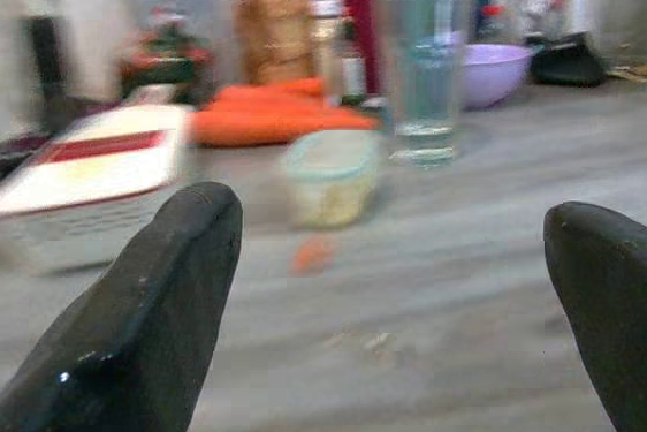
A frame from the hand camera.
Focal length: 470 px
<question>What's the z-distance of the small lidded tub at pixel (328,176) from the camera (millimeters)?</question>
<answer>304</answer>
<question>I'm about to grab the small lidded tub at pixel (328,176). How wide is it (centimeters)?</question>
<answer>6.8</answer>
